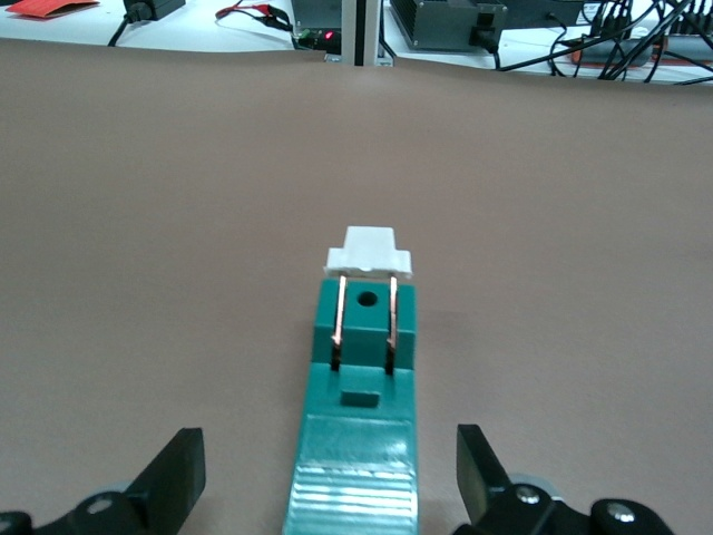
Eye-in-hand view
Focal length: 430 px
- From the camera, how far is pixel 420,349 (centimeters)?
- 21.6 cm, roughly.
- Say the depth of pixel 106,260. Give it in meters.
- Depth: 0.252 m.
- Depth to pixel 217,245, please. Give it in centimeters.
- That's 26.5 cm.
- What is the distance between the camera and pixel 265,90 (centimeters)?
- The camera is 43.4 cm from pixel 265,90.
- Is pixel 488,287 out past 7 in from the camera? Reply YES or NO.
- YES.
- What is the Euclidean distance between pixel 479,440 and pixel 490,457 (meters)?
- Around 0.010 m, point to point.
